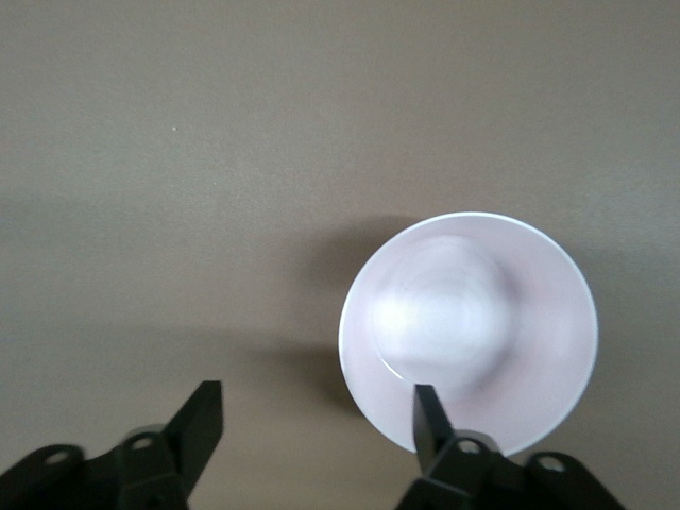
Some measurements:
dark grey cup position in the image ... dark grey cup not visible
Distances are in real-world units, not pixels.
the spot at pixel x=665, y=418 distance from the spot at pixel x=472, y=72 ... 23.2 centimetres
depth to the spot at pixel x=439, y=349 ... 23.6 centimetres
